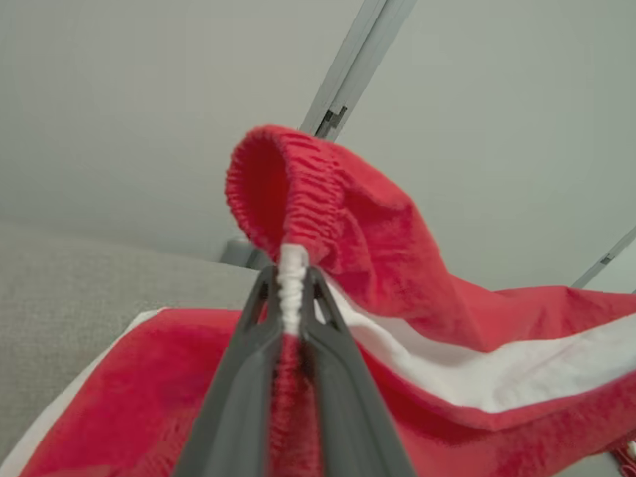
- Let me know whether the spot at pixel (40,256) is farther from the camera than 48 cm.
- No.
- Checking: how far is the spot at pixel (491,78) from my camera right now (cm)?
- 61.7 cm.
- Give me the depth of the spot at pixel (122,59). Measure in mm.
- 413 mm.
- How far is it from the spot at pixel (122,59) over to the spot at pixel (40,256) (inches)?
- 12.1 in.
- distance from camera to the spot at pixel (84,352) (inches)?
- 6.7 in.
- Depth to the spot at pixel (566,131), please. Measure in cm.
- 74.2 cm.
